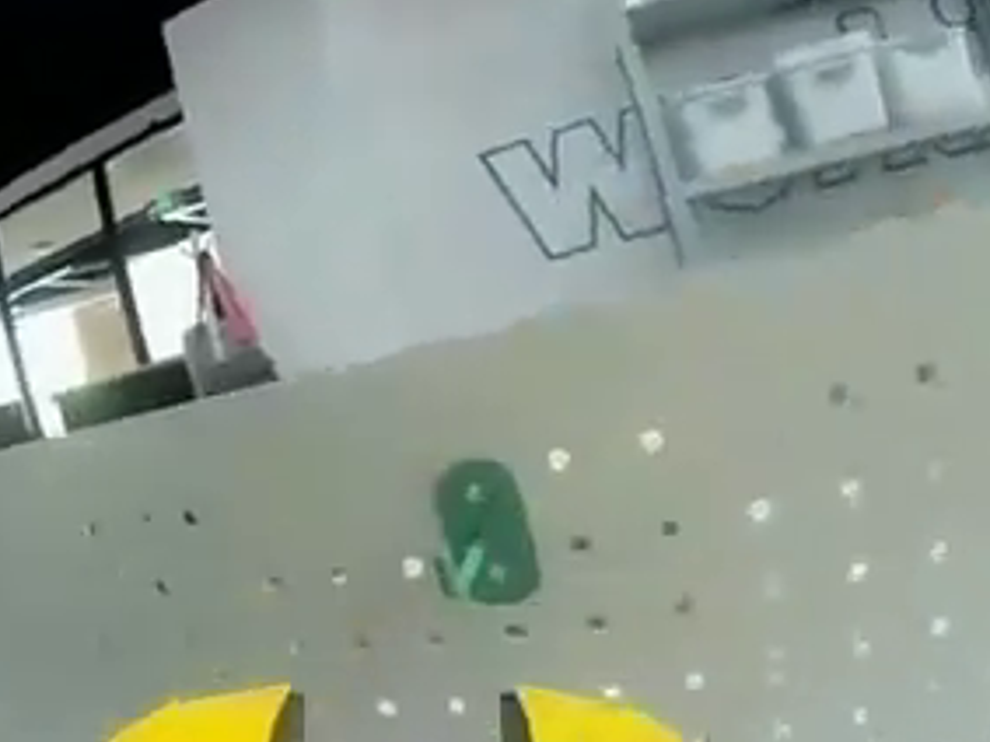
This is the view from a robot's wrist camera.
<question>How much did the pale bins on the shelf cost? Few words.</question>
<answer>Can't tell from a photo.</answer>
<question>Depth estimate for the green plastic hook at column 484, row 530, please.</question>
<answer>20.7 cm.</answer>
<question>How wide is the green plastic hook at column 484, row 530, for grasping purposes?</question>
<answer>2.7 cm.</answer>
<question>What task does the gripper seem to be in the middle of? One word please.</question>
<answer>Reaching</answer>
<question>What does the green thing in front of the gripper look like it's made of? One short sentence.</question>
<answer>It looks like it's made of plastic.</answer>
